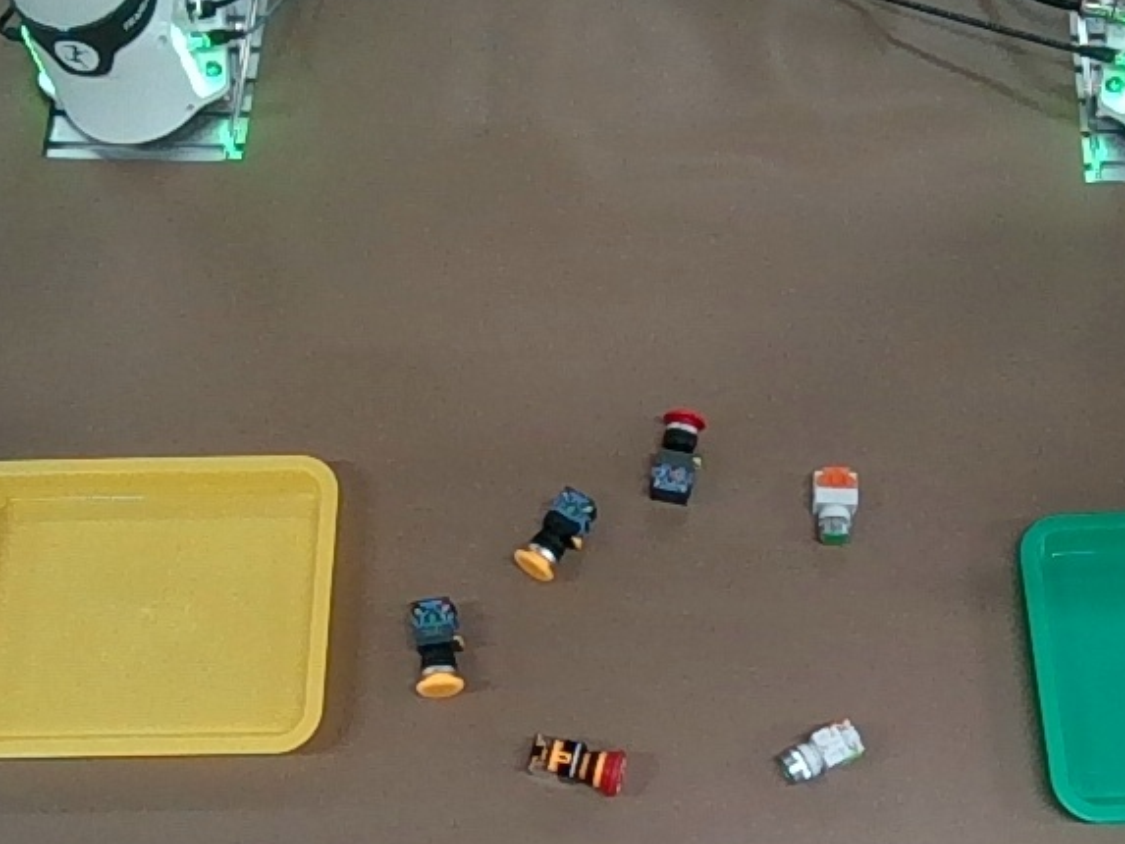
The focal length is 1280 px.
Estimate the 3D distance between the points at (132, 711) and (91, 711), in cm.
3.4
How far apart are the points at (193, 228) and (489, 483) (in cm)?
39.6
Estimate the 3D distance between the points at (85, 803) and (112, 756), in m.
0.043
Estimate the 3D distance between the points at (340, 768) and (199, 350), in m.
0.425
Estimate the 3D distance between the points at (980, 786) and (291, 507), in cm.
64.0
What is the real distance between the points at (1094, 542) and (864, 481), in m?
0.205
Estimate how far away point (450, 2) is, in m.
1.306
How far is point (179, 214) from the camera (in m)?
1.234
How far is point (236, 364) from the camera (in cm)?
118.2
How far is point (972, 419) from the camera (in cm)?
116.3
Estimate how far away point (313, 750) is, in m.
1.062
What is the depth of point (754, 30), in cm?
127.4
